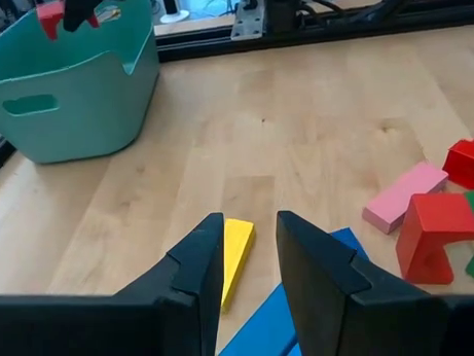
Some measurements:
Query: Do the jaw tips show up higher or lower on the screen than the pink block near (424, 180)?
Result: lower
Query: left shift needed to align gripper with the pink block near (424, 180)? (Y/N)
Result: N
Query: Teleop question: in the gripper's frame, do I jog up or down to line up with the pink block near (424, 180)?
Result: down
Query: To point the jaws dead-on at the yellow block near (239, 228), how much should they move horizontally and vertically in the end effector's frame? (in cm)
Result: right 0.5; down 7.8
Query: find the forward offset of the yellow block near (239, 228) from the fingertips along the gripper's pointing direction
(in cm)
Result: 14.3
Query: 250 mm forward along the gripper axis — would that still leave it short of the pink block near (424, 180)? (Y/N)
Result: N
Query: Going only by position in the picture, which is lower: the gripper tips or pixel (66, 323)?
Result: pixel (66, 323)
